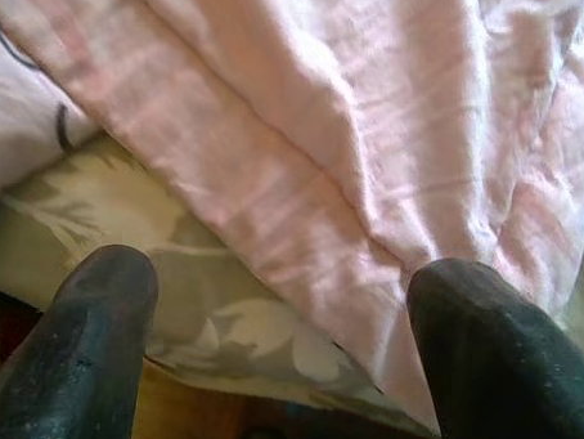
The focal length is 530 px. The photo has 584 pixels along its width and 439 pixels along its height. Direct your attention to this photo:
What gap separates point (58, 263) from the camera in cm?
25.6

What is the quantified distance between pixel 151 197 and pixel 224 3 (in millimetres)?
94

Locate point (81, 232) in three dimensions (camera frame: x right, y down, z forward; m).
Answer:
(-0.106, 0.006, 0.250)

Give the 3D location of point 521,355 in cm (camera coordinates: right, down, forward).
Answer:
(2.9, 1.8, 6.8)

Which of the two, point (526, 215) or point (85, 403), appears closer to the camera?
point (85, 403)

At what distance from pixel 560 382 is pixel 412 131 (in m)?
0.196

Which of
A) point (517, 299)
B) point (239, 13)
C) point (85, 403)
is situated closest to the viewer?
point (85, 403)

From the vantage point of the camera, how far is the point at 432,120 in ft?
0.816

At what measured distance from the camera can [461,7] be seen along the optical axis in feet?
0.830

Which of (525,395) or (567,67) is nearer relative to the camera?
(525,395)

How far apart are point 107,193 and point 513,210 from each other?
7.59 inches

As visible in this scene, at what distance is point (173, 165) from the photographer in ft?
0.787

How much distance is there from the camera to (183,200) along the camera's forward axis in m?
0.244

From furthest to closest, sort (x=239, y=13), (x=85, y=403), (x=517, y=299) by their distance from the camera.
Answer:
(x=239, y=13) → (x=517, y=299) → (x=85, y=403)

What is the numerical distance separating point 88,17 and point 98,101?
3.6 centimetres

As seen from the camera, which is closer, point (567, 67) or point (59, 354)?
point (59, 354)

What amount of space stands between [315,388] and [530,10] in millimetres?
223

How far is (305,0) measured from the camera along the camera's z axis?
24.1 cm

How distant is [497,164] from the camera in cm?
24.9

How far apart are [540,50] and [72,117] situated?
220 mm

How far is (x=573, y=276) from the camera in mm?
251

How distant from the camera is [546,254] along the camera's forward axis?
0.247 m

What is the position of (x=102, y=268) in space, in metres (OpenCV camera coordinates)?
(-0.033, 0.008, 0.086)
